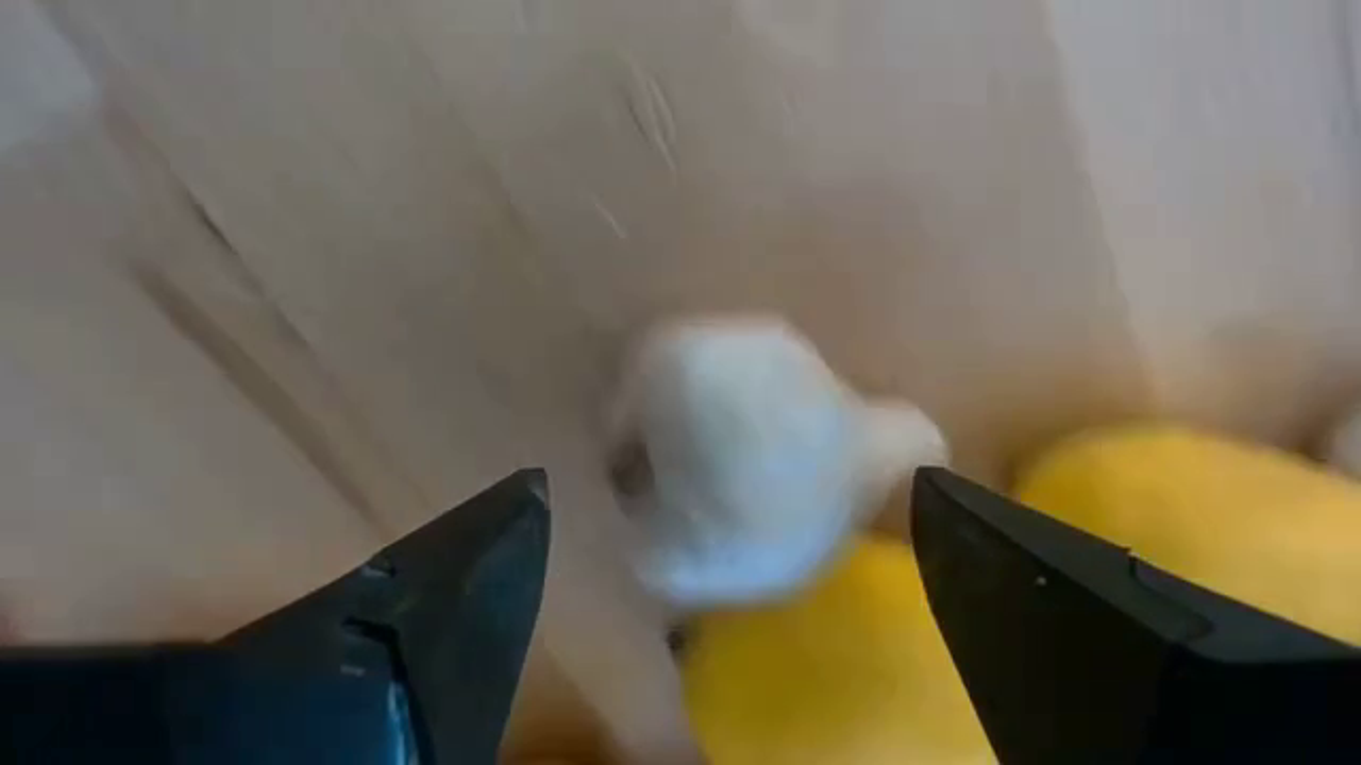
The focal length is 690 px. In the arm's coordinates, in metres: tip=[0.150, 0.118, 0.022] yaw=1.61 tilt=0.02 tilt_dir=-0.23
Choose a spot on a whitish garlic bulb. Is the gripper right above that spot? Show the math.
Whitish garlic bulb: pixel (743, 460)
Going straight down, the gripper lands at: (747, 497)
Gap right in the image ≈ -0.002 m
Gap up in the image ≈ 0.010 m
Image right, in the arm's axes = (cos(yaw), sin(yaw)) = (cos(1.61), sin(1.61)) = (-0.039, 0.999)
Image up, in the arm's axes = (-sin(yaw), cos(yaw)) = (-0.999, -0.039)
Move = gap right × image right + gap up × image up = -0.002 × (-0.039, 0.999) + 0.010 × (-0.999, -0.039) = (-0.010, -0.002) m
Goal = tip + move = (0.150, 0.118) + (-0.010, -0.002) = (0.140, 0.116) m
Length of the move = √((-0.010)² + (-0.002)²) = 0.010 m
Lined up (within 0.02 m)? 0.010 < 0.02, so yes
